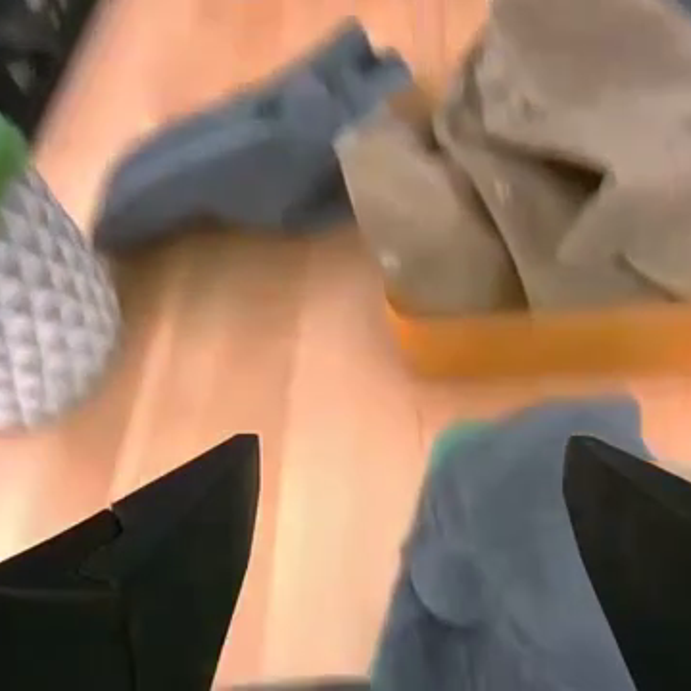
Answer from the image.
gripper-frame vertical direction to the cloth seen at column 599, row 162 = up
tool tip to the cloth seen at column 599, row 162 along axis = 6.9 inches
